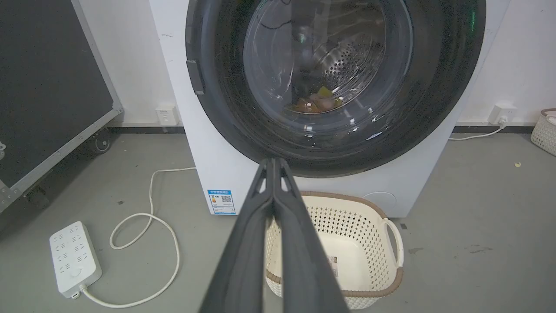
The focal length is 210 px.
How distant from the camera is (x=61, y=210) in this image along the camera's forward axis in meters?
0.756

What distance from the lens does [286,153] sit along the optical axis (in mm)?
477

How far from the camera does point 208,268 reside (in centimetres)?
57.1

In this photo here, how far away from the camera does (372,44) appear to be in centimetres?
39.4

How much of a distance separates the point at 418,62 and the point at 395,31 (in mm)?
70

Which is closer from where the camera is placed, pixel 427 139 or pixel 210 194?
pixel 427 139

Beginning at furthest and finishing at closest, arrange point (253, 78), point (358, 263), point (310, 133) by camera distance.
point (358, 263)
point (310, 133)
point (253, 78)

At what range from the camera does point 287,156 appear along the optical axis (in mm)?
478

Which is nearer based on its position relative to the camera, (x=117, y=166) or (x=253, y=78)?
(x=253, y=78)

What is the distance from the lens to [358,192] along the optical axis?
0.586 metres

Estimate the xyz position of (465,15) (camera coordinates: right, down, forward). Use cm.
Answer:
(28.9, -20.8, 30.4)

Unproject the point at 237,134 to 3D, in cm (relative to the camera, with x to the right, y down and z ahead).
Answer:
(-8.4, -3.7, 45.5)

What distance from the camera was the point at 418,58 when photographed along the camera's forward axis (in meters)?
0.360

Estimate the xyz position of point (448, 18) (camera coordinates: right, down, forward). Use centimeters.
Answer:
(26.8, -21.0, 31.5)

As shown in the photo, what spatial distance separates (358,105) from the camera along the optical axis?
1.525 ft

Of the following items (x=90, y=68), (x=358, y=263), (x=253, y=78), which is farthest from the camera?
(x=90, y=68)

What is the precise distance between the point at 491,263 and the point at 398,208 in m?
0.279

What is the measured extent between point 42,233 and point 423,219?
1.274m

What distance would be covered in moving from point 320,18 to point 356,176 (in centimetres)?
37.4

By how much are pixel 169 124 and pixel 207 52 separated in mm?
880

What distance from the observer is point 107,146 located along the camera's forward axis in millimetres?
1065

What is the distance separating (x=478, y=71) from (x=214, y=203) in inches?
27.64
